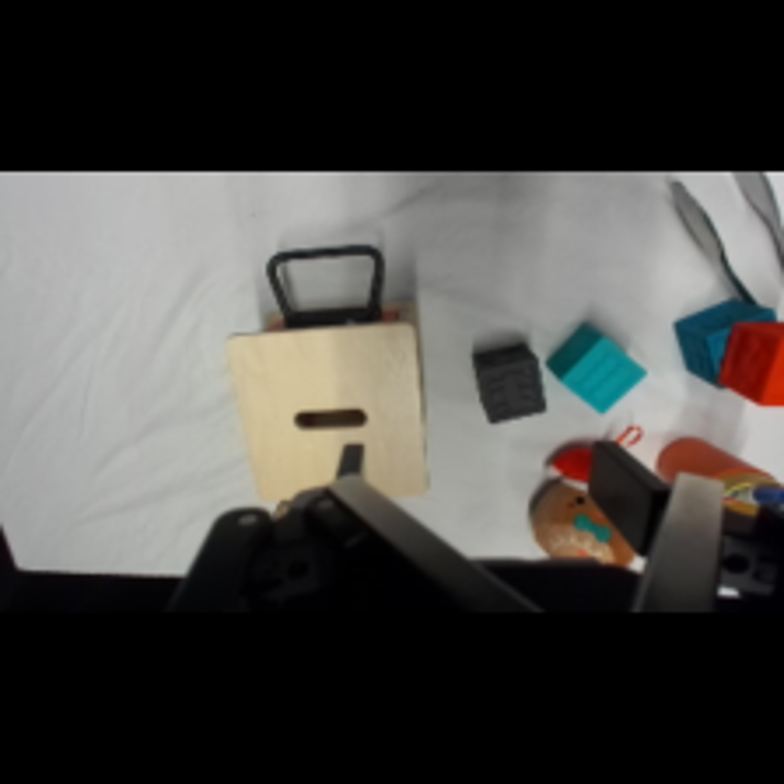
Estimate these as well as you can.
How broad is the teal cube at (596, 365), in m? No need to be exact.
0.07 metres
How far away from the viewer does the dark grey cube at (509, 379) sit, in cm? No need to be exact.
40 centimetres
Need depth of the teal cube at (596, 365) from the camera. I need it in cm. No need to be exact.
39 centimetres
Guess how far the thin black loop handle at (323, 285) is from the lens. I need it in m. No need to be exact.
0.43 metres
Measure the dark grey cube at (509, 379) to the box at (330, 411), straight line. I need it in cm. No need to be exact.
17 centimetres
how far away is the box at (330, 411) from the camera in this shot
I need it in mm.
388 millimetres
